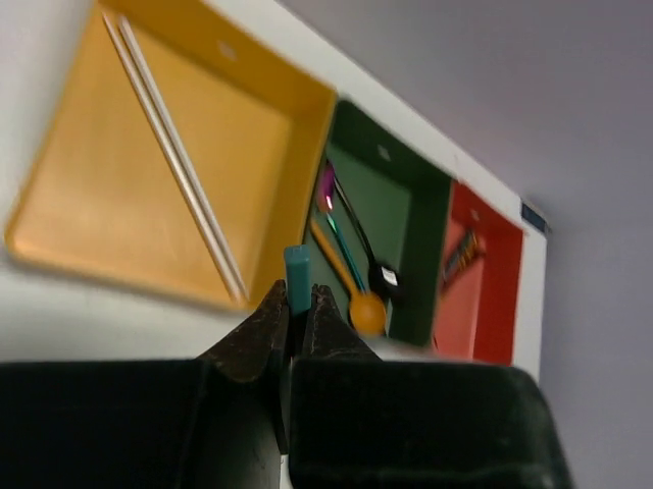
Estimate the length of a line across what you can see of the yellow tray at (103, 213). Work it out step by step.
Actual size ≈ 18.7 cm
Edges: (55, 117), (313, 180)
Size in the image = √((313 - 55)² + (180 - 117)²) = 266 px
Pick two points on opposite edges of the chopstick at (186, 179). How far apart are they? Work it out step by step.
Actual size ≈ 20.5 cm
Edges: (132, 58), (241, 299)
Size in the image = √((241 - 132)² + (299 - 58)²) = 265 px
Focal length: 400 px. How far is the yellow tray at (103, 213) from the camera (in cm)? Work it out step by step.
Depth = focal length · actual size / size in the image = 400 · 18.7 / 266 = 28.1 cm
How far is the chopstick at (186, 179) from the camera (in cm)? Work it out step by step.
Depth = focal length · actual size / size in the image = 400 · 20.5 / 265 = 30.9 cm
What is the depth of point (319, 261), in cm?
40.0
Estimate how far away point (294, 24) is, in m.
0.401
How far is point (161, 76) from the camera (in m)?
0.311
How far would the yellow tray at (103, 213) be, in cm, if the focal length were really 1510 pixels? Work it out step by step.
Depth = focal length · actual size / size in the image = 1510 · 18.7 / 266 = 106.2 cm
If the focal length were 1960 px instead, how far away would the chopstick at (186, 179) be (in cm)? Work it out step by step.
Depth = focal length · actual size / size in the image = 1960 · 20.5 / 265 = 151.6 cm
